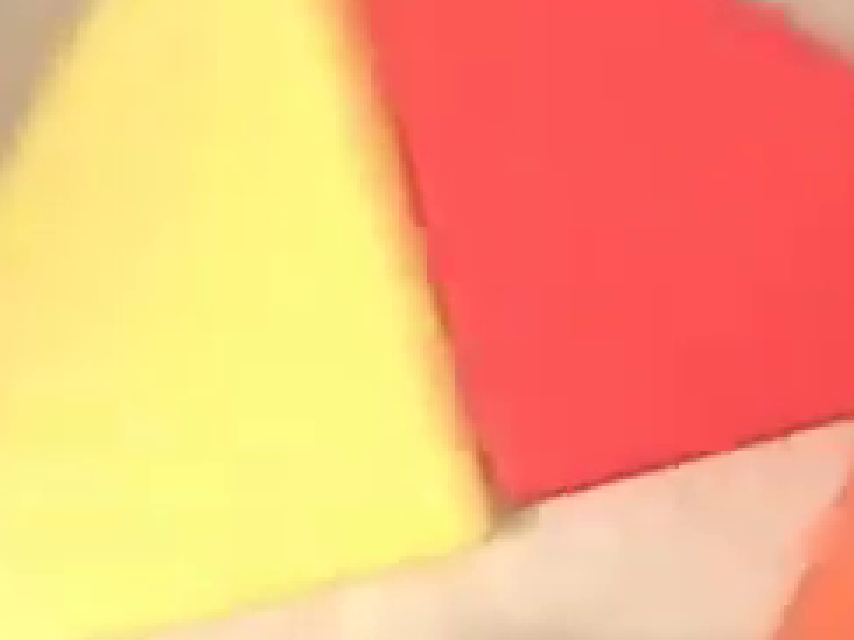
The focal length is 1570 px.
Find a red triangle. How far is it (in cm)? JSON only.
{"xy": [708, 243], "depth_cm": 13.3}
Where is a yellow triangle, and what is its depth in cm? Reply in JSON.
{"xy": [166, 403], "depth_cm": 13.1}
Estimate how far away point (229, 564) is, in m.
0.132
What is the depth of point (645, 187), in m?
0.132
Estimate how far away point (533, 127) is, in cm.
13.1
